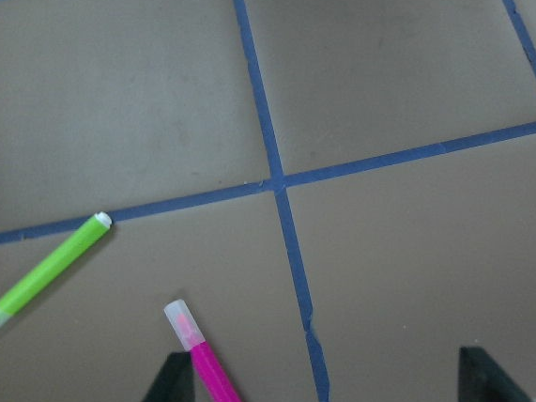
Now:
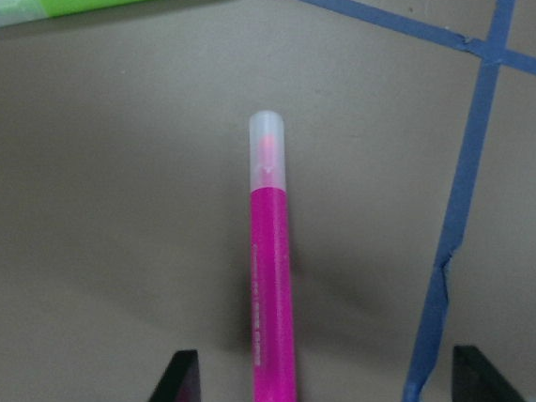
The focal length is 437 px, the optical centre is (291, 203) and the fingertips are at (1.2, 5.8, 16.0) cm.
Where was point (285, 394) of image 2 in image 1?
out of view
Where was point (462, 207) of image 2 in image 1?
[304, 288]
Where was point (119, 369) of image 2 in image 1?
out of view
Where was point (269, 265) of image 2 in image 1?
[219, 393]
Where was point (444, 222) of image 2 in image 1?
[298, 302]
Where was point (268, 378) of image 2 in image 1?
out of view
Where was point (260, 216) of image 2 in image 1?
[199, 366]
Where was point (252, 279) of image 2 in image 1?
out of view
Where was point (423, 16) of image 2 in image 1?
[229, 182]
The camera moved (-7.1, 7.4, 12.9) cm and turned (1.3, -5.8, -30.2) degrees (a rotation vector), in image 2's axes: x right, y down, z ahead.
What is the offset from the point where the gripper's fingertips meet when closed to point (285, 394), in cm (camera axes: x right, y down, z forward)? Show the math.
Match in image 1: out of view, so can't triangulate
Estimated depth ≈ 16.1 cm
Right of the camera = (x - centre x) × depth / focal length = (285 - 291) × 16.1 / 437 = -0.2 cm
Down from the camera = (y - centre y) × depth / focal length = (394 - 203) × 16.1 / 437 = 7.0 cm
From the fingertips = (right, down, depth) - fingertips = (-0.2, 7.0, 16.1) - (1.2, 5.8, 16.0) = (-1.4, 1.2, 0.1) cm
Between the fingers? maybe
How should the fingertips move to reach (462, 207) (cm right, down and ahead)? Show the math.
Match in image 1: (304, 288)
Lens distortion: small
Corrected for the turn = (304, 288) rotated by (-1.3, 5.8, 30.2) degrees = (299, 305)
Shift in x = 299 - 462 = -163 px
Pixels from centre = 299 - 291 = 8 px
Depth = (focal length × move right - pixels from centre × move ahead) / shift = (437 × (-7.1) - 8 × 12.9) / (-163) = (-3102.7 - 103.2) / (-163) = -3205.9 / (-163) = 19.7 cm
Right of the camera = (x - centre x) × depth / focal length = (462 - 291) × 19.7 / 437 = 7.7 cm
Down from the camera = (y - centre y) × depth / focal length = (207 - 203) × 19.7 / 437 = 0.2 cm
From the fingertips = (right, down, depth) - fingertips = (7.7, 0.2, 19.7) - (1.2, 5.8, 16.0) = (6.5, -5.6, 3.7) cm
Between the fingers? no
